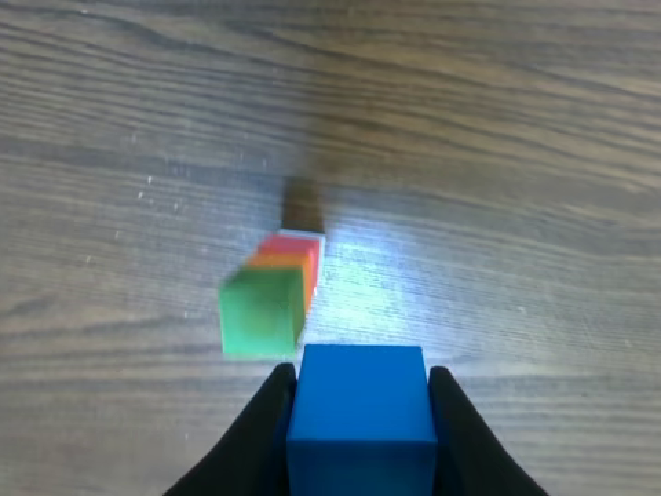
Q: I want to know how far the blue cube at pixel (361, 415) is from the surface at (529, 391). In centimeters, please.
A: Just about 21.9 cm.
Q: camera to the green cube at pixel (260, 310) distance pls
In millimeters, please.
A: About 157 mm from the camera.
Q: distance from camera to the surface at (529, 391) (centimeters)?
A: Roughly 26.3 cm.
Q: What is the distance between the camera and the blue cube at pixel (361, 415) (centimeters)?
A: Around 8.5 cm.
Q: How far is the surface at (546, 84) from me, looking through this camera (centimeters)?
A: Close to 22.7 cm.
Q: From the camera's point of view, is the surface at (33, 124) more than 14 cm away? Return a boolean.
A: true
